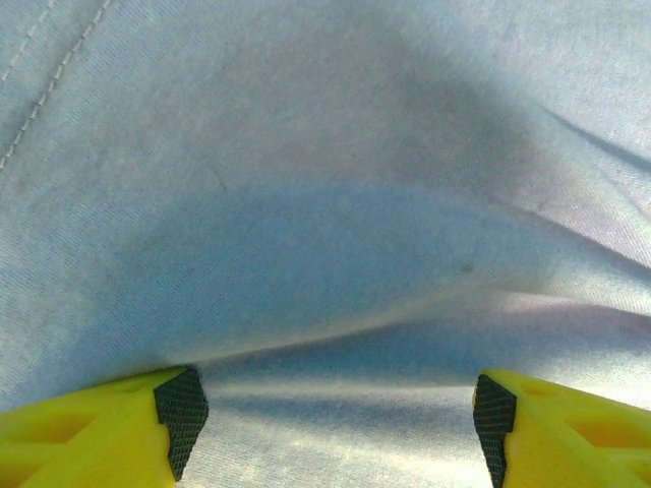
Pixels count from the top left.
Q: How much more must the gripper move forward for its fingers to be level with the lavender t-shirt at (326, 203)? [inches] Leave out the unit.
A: 0.9
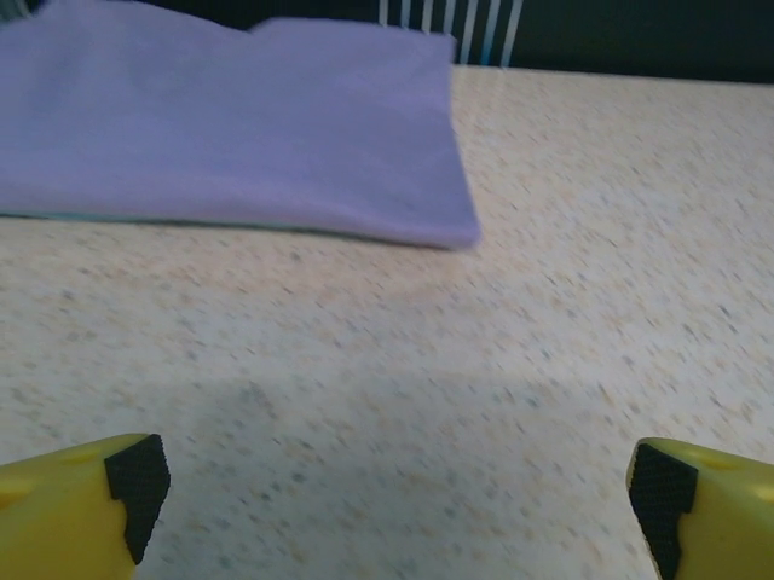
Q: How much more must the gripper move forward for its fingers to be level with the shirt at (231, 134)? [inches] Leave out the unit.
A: 7.3
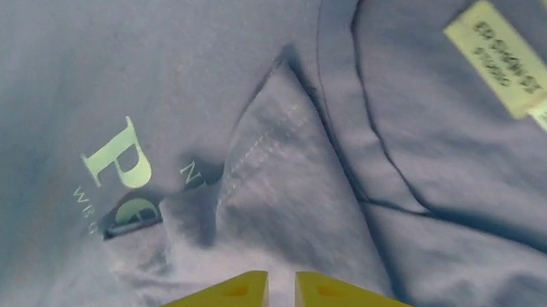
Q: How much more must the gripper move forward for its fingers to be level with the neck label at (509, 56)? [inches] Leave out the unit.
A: 2.4
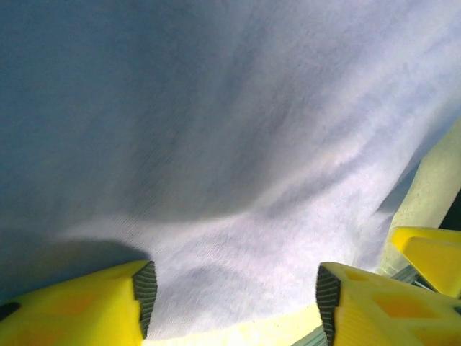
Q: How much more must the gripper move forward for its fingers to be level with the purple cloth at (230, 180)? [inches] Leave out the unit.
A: 1.1
